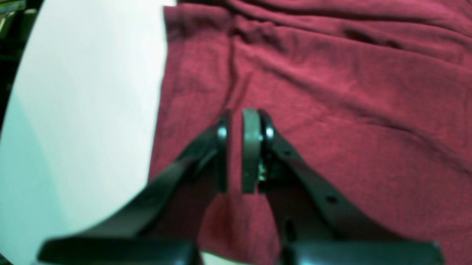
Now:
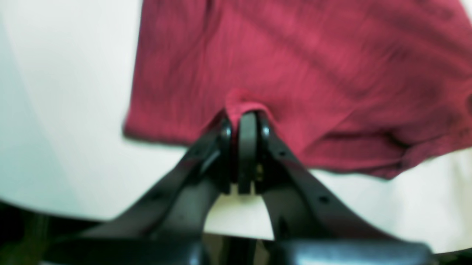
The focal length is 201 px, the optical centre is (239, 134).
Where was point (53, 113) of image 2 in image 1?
[72, 214]
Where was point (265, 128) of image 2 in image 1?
on the gripper
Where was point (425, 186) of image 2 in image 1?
out of view
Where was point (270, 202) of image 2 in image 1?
on the gripper
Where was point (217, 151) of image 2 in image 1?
on the gripper
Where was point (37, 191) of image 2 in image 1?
out of view
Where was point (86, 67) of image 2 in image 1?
[101, 165]
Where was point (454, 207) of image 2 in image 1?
out of view
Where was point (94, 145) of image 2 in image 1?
hidden
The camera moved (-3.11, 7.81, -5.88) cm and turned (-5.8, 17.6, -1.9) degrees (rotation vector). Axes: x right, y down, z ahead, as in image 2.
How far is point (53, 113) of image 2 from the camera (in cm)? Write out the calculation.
Same point in image 1: (72, 214)
Lens distortion: small
Without the rotation = (72, 214) rotated by (5.8, -17.6, 1.9) degrees = (-65, 210)
Shift in x = -65 − 53 = -118 px
Pixels from centre = -65 − 239 = -304 px
Depth = (focal length × move right − pixels from centre × move ahead) / shift = (201 × (-3.11) − (-304) × (-5.88)) / (-118) = (-625.11 − 1787.52) / (-118) = -2412.63 / (-118) = 20.4 cm
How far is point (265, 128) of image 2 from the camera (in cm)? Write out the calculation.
Same point in image 1: it moves with the camera, so can't triangulate
Depth by eye ≈ 10.0 cm
